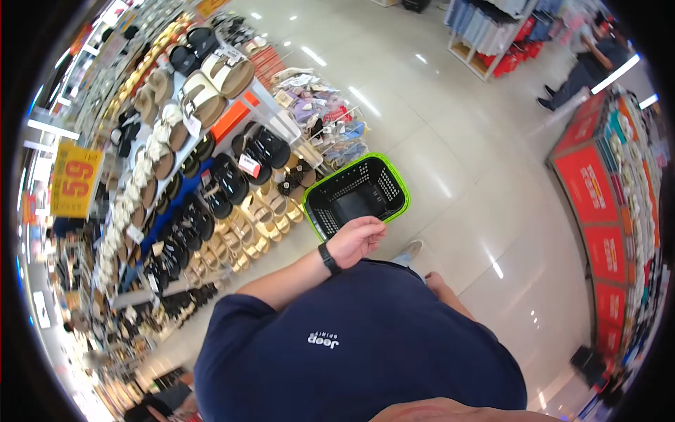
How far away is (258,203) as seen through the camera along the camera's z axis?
42.08 inches

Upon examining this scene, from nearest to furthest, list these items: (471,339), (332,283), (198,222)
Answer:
(471,339) < (332,283) < (198,222)

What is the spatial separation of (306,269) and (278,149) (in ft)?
1.512

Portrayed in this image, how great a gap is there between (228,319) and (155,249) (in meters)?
0.920

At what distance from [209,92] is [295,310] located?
0.477m

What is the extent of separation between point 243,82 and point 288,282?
428 mm

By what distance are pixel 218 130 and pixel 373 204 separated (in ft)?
4.090

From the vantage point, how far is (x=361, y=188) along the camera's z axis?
1.653m

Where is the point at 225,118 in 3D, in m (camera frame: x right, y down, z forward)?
(-0.455, -0.369, 0.664)

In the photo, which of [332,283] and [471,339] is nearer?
[471,339]

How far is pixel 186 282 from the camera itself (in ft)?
4.105

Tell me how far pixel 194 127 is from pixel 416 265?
1565 mm

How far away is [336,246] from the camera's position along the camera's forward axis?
0.412 meters

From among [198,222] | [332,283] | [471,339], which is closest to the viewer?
[471,339]

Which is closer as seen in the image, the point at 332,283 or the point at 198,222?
the point at 332,283

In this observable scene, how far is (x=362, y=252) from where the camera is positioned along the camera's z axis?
46.8 centimetres

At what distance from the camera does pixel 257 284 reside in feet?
1.317

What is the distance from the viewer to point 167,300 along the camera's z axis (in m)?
1.239

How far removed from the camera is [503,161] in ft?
6.010

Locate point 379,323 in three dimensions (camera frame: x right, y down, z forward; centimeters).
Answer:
(4.9, 15.5, 28.3)

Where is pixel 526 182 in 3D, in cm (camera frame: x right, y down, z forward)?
(219.1, -41.4, 193.1)

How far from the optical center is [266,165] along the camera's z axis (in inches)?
27.21
